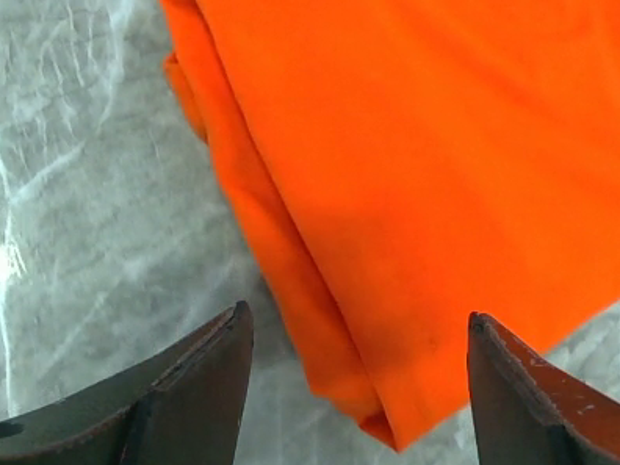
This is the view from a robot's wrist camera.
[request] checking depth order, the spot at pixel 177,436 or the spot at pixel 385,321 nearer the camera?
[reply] the spot at pixel 177,436
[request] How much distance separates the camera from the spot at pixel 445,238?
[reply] 9.5 inches
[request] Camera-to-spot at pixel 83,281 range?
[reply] 8.9 inches
